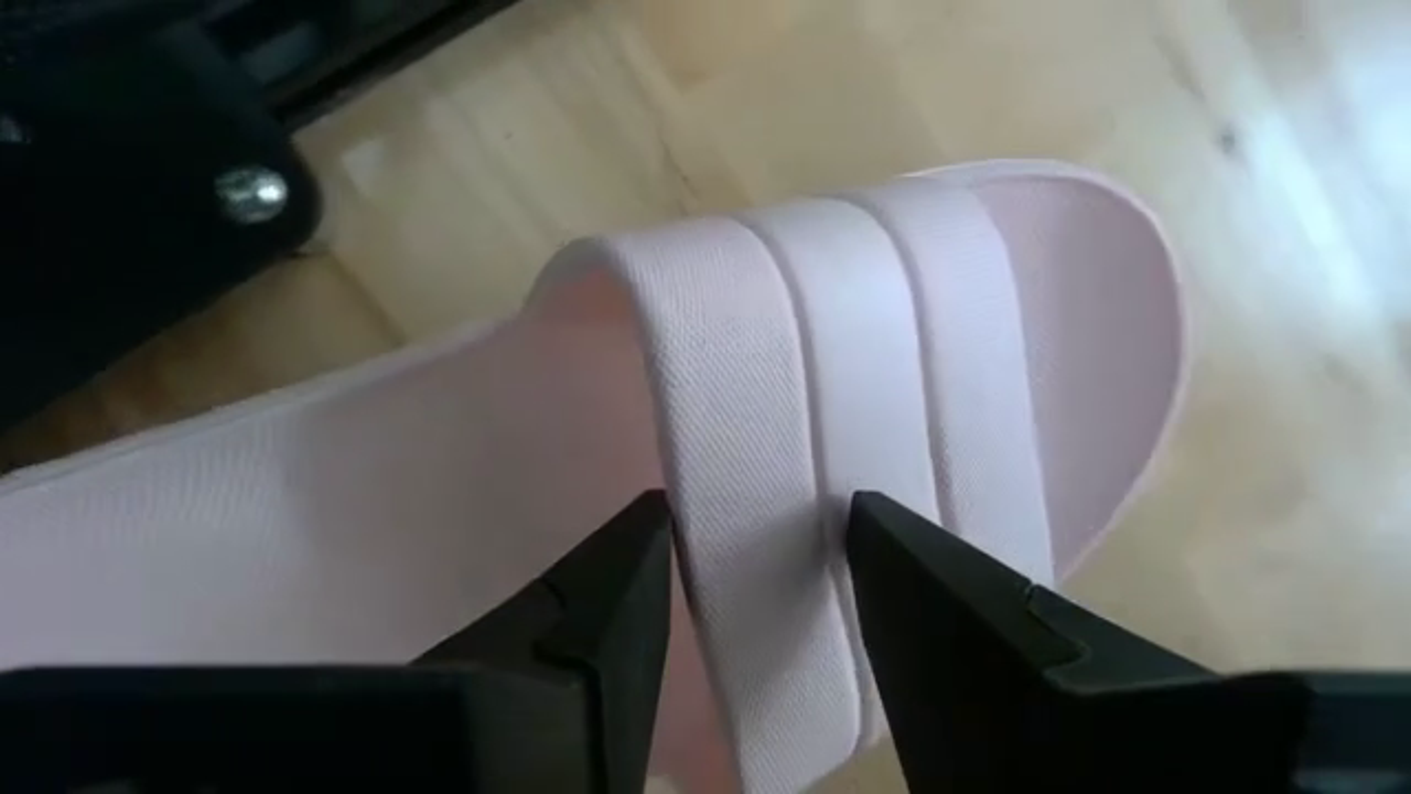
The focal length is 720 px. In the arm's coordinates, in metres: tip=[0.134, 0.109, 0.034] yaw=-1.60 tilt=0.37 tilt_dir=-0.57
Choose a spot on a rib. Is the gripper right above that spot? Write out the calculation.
Rib: pixel (750, 508)
Where the gripper would land: (776, 527)
Gap right in the picture ≈ -0.005 m
Gap up in the picture ≈ 0.004 m
Picture right, in the arm's axes = (cos(yaw), sin(yaw)) = (cos(-1.60), sin(-1.60)) = (-0.029, -1.000)
Picture up, in the arm's axes = (-sin(yaw), cos(yaw)) = (1.000, -0.029)
Move = gap right * picture right + gap up * picture up = -0.005 * (-0.029, -1.000) + 0.004 * (1.000, -0.029) = (0.004, 0.005) m
New position = tip + move = (0.134, 0.109) + (0.004, 0.005) = (0.138, 0.114) m
Distance to move = sqrt(0.004^2 + 0.005^2) = 0.006 m
Lined up (within 0.02 m)? 0.006 < 0.02, so yes
